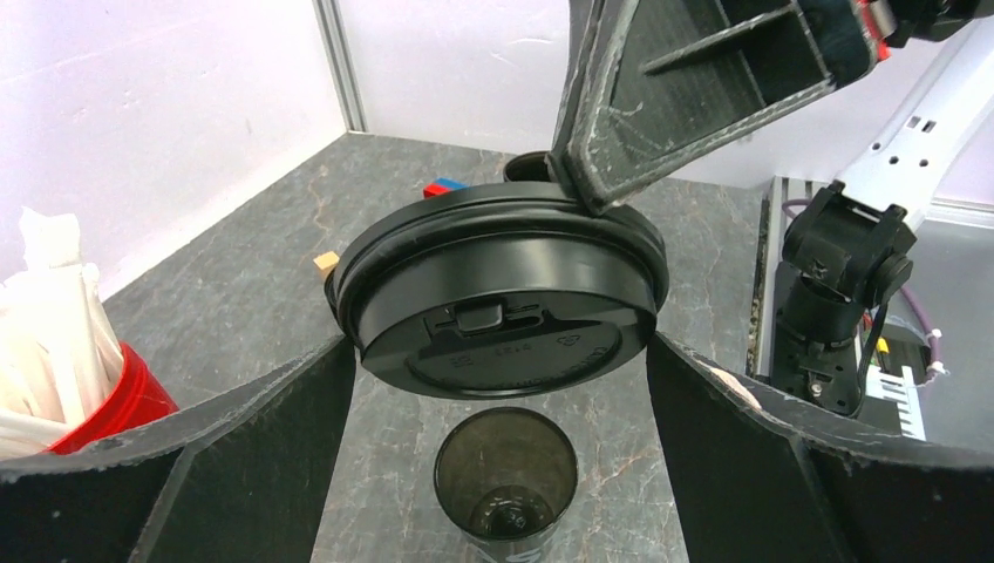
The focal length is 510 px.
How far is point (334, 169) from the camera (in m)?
0.82
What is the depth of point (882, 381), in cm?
45.3
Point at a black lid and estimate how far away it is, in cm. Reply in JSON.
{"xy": [495, 290], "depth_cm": 9.9}
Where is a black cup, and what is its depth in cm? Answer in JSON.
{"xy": [505, 462], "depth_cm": 37.1}
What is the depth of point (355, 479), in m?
0.41
